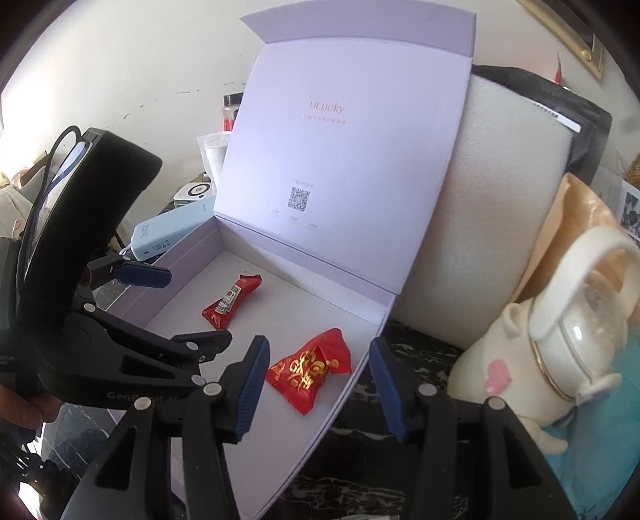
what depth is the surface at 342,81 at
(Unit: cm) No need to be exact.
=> ~17cm
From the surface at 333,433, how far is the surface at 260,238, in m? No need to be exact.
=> ~0.20m
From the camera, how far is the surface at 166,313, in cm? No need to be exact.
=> ~24cm
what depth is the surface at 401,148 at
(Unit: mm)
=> ~164mm
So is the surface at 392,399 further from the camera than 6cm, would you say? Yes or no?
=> Yes
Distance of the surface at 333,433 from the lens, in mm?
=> ~176mm
